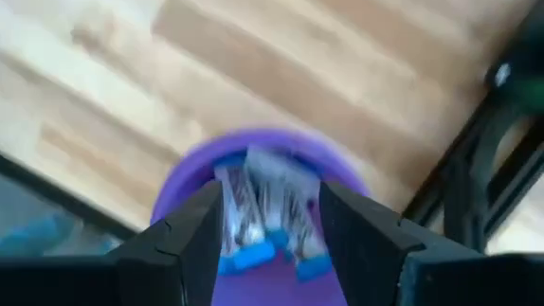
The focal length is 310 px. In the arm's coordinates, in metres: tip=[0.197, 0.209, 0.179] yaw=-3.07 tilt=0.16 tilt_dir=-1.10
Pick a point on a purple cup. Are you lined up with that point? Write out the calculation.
Purple cup: pixel (260, 143)
Where the gripper would land: (272, 142)
Error right in the image ~ -0.007 m
Error up in the image ~ 0.000 m
Image right, in the arm's axes = (cos(yaw), sin(yaw)) = (cos(-3.07), sin(-3.07)) = (-0.997, -0.072)
Image up, in the arm's axes = (-sin(yaw), cos(yaw)) = (0.072, -0.997)
Move = error right * image right + error up * image up = -0.007 * (-0.997, -0.072) + 0.000 * (0.072, -0.997) = (0.007, 0.001) m
Goal = tip + move = (0.197, 0.209) + (0.007, 0.001) = (0.204, 0.210) m
Length of the move = sqrt(0.007**2 + 0.001**2) = 0.007 m
Lined up (within 0.02 m)? 0.007 < 0.02, so yes
